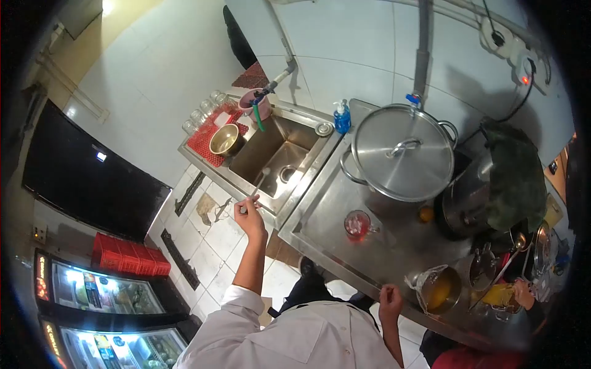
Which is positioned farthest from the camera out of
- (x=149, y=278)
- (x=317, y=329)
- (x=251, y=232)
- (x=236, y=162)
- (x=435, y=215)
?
(x=149, y=278)

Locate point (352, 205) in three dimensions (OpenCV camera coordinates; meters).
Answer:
(0.233, 0.075, 0.700)

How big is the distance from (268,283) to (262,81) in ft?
5.262

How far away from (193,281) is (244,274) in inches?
68.42

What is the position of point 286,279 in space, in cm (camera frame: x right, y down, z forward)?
(-3.8, 75.5, 139.8)

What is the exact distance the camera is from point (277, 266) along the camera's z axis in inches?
57.99

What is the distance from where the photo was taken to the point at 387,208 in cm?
66.9

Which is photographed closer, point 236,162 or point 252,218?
point 252,218

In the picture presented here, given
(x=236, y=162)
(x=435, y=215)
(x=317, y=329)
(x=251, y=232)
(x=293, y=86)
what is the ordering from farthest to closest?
(x=236, y=162)
(x=293, y=86)
(x=435, y=215)
(x=251, y=232)
(x=317, y=329)

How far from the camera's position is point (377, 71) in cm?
49.8

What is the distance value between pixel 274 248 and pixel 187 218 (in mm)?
1175

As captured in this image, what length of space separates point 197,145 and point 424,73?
123.2 centimetres

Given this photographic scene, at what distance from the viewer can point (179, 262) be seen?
178.7cm

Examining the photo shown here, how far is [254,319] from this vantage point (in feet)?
1.179

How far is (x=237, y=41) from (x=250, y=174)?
154.8cm

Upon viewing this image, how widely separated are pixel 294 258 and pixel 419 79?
1.419 meters

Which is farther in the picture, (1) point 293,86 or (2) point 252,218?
(1) point 293,86

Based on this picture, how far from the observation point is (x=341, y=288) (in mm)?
1404

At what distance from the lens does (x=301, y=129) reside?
4.072 ft

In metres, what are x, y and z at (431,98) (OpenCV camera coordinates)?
(0.430, -0.269, 0.419)

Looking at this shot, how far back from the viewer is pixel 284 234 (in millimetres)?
698

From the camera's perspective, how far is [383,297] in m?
0.418

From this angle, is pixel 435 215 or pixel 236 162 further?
pixel 236 162
